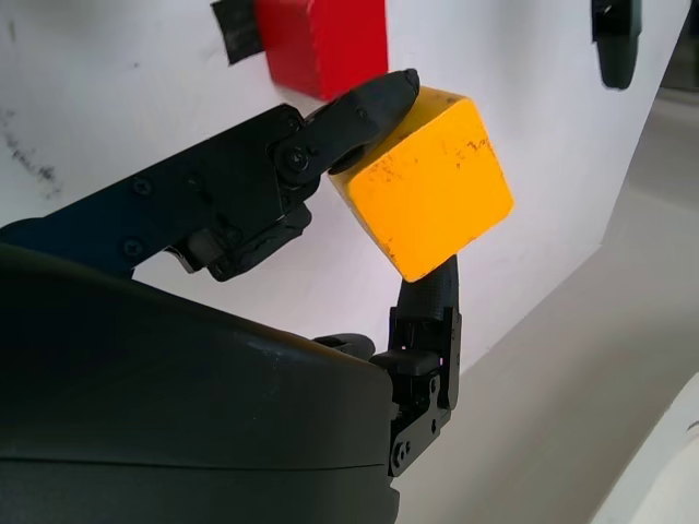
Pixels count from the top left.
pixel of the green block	Not in this picture
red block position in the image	(323, 42)
